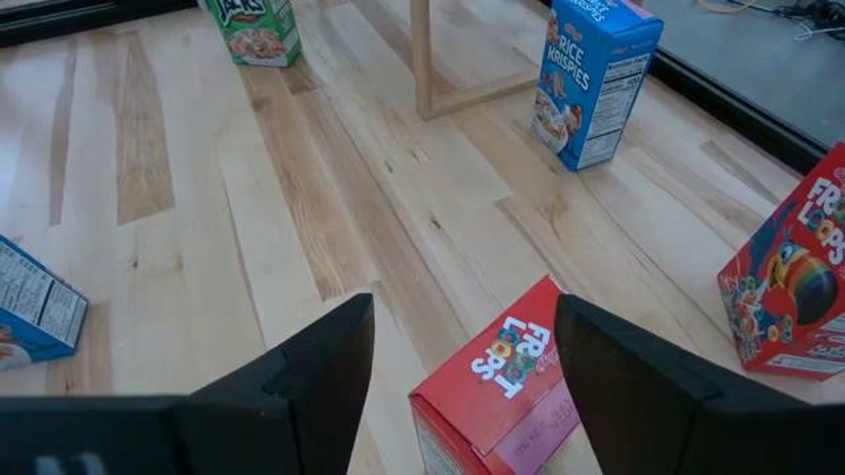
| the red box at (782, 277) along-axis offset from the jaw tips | 0.118m |
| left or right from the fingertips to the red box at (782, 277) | Right |
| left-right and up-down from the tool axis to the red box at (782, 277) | Right: 0.187m and down: 0.047m |
